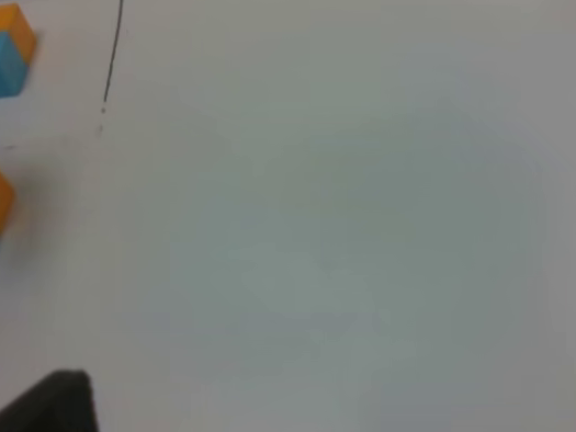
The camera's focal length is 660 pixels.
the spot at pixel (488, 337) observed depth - 0.346 m
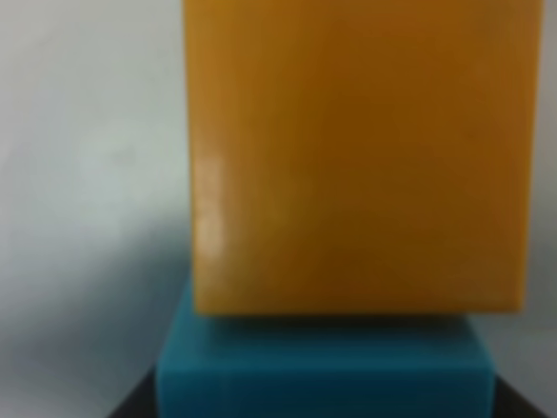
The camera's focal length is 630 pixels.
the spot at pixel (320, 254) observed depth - 0.078 m
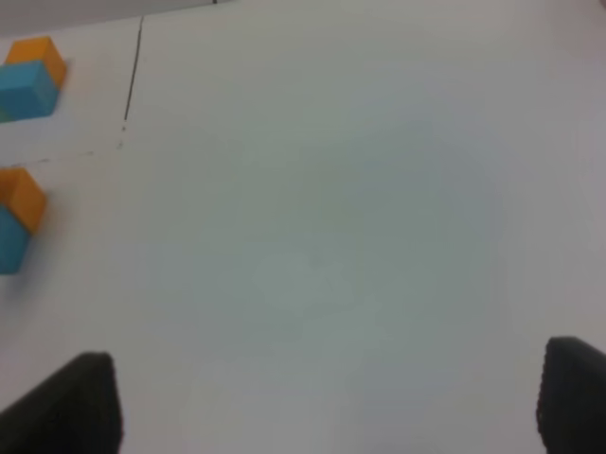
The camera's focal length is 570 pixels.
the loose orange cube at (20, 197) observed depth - 0.424 m
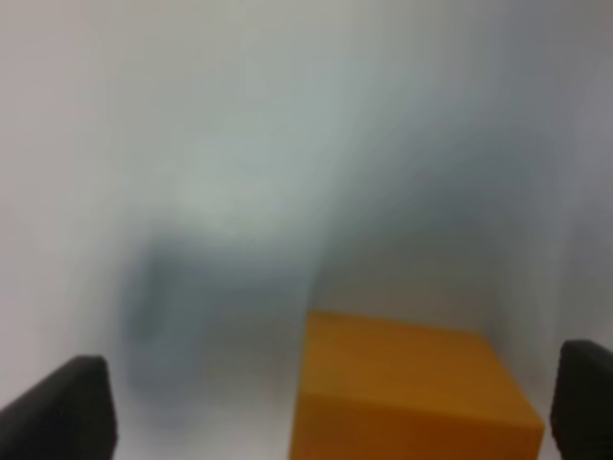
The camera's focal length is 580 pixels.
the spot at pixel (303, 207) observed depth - 0.136 m
